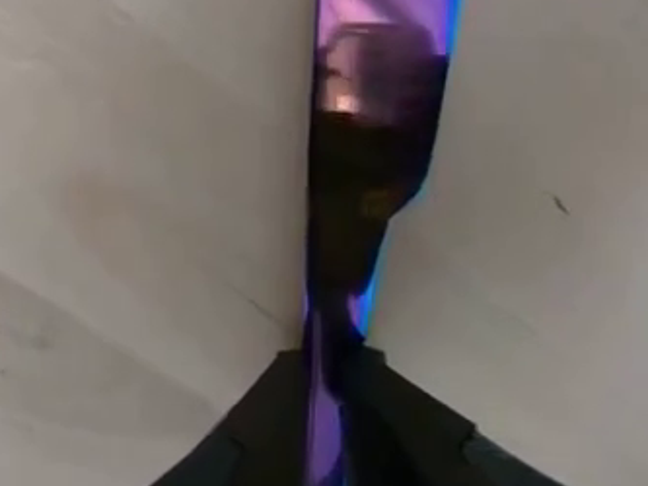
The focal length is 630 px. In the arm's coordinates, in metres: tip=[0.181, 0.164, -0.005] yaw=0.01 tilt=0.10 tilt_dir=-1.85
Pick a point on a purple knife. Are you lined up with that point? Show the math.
Purple knife: pixel (386, 24)
Spot straight below the gripper: (322, 366)
Error right in the picture ≈ 0.007 m
Error up in the picture ≈ 0.056 m
Picture right, in the arm's axes = (cos(yaw), sin(yaw)) = (cos(0.01), sin(0.01)) = (1.000, 0.010)
Picture up, in the arm's axes = (-sin(yaw), cos(yaw)) = (-0.010, 1.000)
Move = error right × picture right + error up × picture up = 0.007 × (1.000, 0.010) + 0.056 × (-0.010, 1.000) = (0.006, 0.056) m
New position = tip + move = (0.181, 0.164) + (0.006, 0.056) = (0.187, 0.220) m
Distance to move = √(0.006² + 0.056²) = 0.056 m
Lined up (within 0.02 m)? 0.056 ≥ 0.02, so no
